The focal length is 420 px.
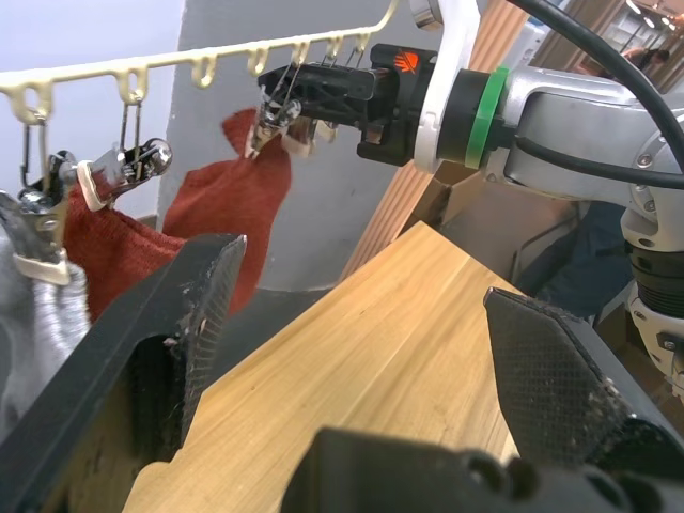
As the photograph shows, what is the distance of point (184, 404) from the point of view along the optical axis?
0.07m

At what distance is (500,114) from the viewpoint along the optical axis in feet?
0.62

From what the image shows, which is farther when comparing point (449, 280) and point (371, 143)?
point (449, 280)

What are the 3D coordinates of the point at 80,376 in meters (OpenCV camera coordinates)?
(-0.035, 0.016, 0.056)

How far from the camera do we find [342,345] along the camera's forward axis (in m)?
0.48

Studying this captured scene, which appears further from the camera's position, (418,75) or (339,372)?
(339,372)

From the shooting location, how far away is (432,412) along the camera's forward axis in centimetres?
43.3

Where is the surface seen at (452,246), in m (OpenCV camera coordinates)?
(0.173, -0.016, 0.655)

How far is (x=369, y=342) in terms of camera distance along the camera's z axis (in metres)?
0.49

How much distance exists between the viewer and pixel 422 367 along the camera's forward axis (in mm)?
476

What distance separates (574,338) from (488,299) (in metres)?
0.03

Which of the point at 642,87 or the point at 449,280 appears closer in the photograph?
the point at 642,87

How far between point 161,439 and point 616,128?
0.651 feet

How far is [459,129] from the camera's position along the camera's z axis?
0.19 meters

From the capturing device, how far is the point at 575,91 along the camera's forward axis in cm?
17.9

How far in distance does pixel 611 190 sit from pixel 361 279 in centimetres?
39.6

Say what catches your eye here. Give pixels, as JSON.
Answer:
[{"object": "rust-red socks", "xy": [219, 208]}]

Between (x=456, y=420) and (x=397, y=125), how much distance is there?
0.34 meters
